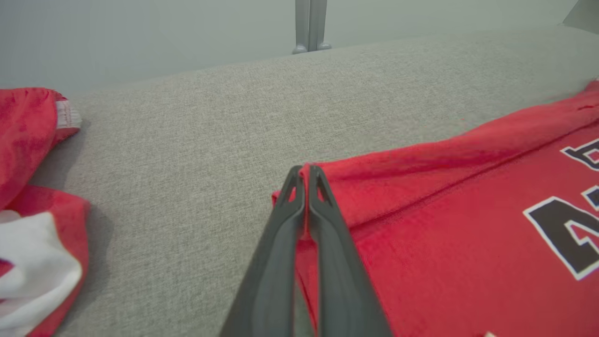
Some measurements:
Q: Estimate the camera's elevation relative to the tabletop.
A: 12.6 centimeters.
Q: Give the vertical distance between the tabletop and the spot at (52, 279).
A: 2.1 centimeters.
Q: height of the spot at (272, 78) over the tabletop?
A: 0.0 centimeters.
